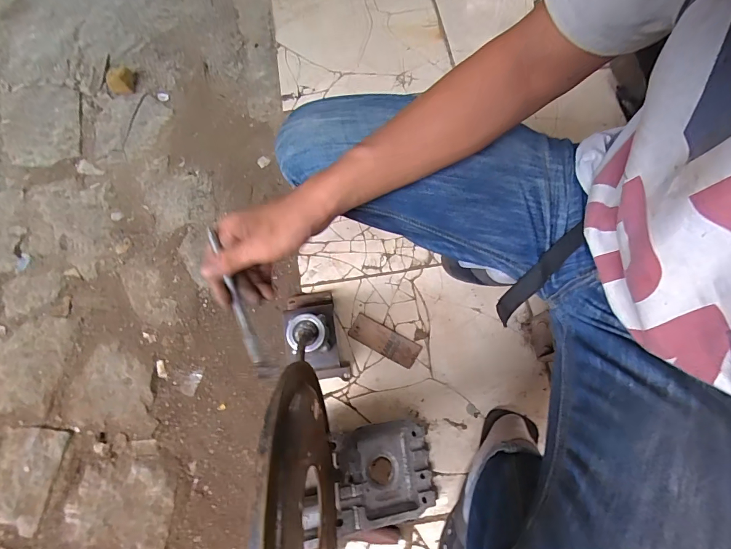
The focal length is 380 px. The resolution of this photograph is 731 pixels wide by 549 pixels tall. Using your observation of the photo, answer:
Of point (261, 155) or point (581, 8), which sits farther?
point (261, 155)

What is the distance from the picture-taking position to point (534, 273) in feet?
1.410

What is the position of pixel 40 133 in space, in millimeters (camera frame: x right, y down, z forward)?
(-686, -298, 791)

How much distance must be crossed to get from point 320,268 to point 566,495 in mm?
526

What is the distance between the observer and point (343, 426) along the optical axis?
0.619 metres

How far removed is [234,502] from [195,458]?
0.094 m

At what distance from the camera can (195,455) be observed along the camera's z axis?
61.1 cm

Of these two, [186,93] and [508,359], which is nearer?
[508,359]

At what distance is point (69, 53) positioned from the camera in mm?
833

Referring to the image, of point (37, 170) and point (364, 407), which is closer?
point (364, 407)

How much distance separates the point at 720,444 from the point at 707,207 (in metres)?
0.169

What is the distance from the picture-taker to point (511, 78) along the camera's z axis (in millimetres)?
314

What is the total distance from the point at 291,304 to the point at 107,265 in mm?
363

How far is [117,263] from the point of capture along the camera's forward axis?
0.708 metres

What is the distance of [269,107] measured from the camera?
0.813m

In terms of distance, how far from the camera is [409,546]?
0.574 meters

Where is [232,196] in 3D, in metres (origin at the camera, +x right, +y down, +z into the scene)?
(-0.262, -0.153, 0.738)

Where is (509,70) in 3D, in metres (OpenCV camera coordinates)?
(0.120, -0.170, 0.312)

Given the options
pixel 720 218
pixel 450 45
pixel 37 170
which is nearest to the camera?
pixel 720 218

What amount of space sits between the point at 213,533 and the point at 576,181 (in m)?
0.700

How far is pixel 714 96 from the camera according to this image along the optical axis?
0.218 m

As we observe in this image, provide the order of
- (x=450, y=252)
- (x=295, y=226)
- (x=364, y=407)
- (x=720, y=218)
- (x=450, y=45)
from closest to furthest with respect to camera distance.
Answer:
(x=720, y=218) → (x=295, y=226) → (x=450, y=252) → (x=364, y=407) → (x=450, y=45)

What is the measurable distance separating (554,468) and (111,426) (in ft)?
2.147
